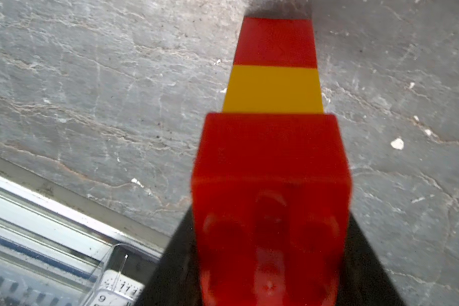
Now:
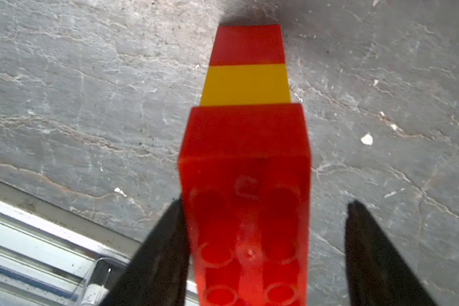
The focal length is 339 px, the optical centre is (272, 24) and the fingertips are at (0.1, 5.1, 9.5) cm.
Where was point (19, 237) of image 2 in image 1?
[38, 219]
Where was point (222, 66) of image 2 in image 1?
[247, 65]
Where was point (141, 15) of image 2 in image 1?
[159, 6]
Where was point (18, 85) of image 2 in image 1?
[33, 73]
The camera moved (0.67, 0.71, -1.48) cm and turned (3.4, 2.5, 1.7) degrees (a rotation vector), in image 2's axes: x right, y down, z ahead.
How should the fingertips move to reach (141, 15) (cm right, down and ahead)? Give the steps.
Match in image 1: (159, 6)
Lens distortion: small
With the camera's turn undone = (159, 6) rotated by (-3.4, -2.5, -1.7) degrees = (142, 30)
Shift in y = 30 - 15 = 15 px
Pixels from centre = 30 - 24 = 6 px
Depth = (focal length · move down - pixels from centre · move ahead) / shift = (339 · 0.71 - 6 · (-1.48)) / 15 = (240.69 - (-8.88)) / 15 = 249.57 / 15 = 16.6 cm
Right of the camera = (x - centre x) · depth / focal length = (141 - 272) · 16.6 / 339 = -6.4 cm
Down from the camera = (y - centre y) · depth / focal length = (15 - 24) · 16.6 / 339 = -0.4 cm
From the fingertips = (right, down, depth) - fingertips = (-6.4, -0.4, 16.6) - (0.1, 5.1, 9.5) = (-6.5, -5.5, 7.1) cm
Between the fingers? no
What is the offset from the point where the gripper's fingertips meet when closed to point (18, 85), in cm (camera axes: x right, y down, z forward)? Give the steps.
Match in image 1: (33, 73)
Lens distortion: small, but non-square pixels can throw off triangulation
Depth ≈ 18.4 cm
Right of the camera ≈ -13.8 cm
Down from the camera ≈ 3.1 cm
From the fingertips = (right, down, depth) - fingertips = (-13.8, 3.1, 18.4) - (0.1, 5.1, 9.5) = (-13.9, -2.0, 8.9) cm
Between the fingers? no
